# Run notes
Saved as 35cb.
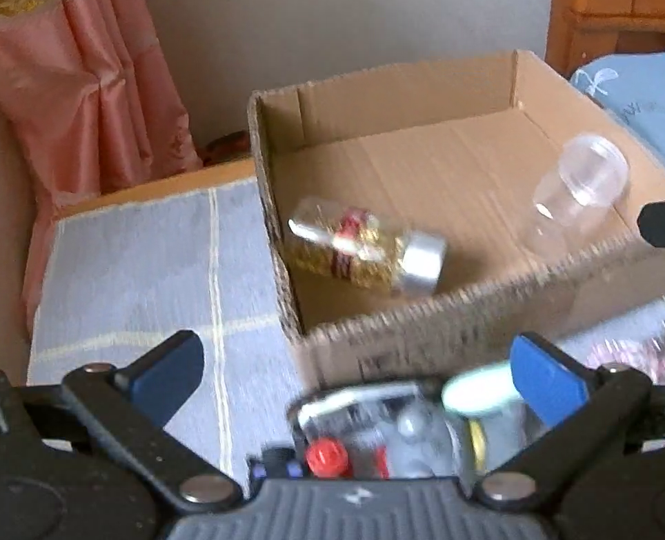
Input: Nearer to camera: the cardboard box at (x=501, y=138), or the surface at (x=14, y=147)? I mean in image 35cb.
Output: the cardboard box at (x=501, y=138)
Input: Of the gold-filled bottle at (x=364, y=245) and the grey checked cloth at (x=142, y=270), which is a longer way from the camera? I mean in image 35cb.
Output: the grey checked cloth
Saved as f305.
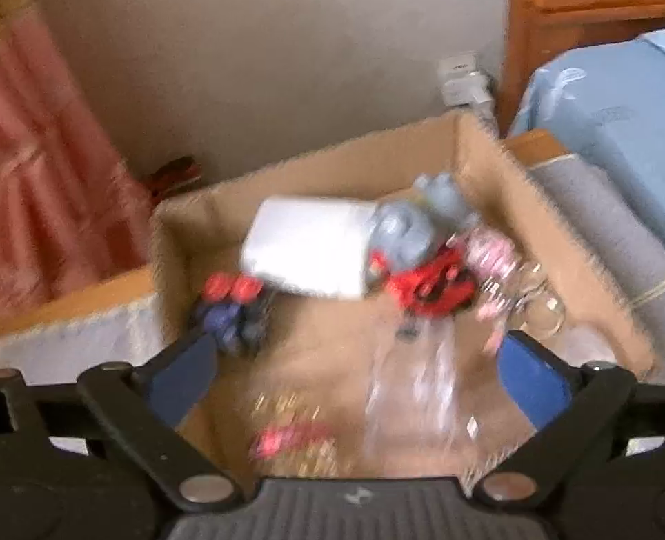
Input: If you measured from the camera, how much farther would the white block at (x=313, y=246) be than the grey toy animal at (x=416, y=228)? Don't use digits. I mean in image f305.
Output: four centimetres
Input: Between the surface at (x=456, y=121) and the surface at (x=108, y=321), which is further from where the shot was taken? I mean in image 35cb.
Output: the surface at (x=456, y=121)
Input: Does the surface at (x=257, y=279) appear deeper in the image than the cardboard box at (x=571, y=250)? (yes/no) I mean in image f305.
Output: yes
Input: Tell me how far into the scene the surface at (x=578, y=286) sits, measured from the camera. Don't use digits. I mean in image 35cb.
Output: twenty-five centimetres
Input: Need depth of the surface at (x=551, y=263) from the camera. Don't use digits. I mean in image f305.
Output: thirty-two centimetres
